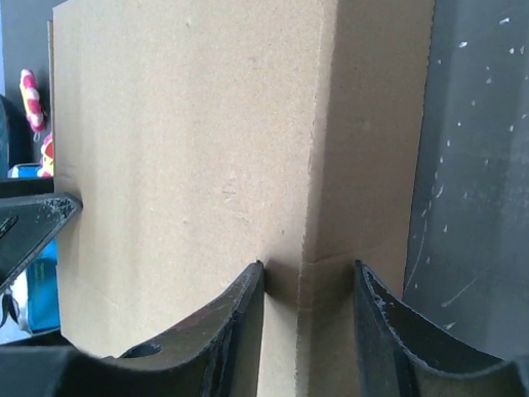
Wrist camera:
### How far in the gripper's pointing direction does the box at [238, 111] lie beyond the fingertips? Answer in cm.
About 4.5 cm

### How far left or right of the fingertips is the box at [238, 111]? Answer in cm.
Left: 2.7 cm

